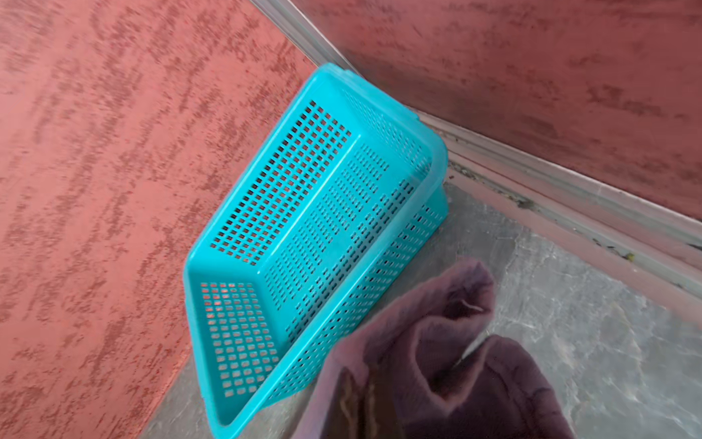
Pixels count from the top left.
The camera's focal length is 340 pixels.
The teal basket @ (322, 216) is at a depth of 49.9 cm.
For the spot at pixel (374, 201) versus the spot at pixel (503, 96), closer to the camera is the spot at pixel (503, 96).
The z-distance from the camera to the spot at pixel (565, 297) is 28.5 cm.
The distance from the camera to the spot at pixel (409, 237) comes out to 33.9 cm.
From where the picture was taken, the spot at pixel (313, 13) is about 42.7 cm away.
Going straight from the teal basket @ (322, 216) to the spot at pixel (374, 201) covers 9.2 cm.
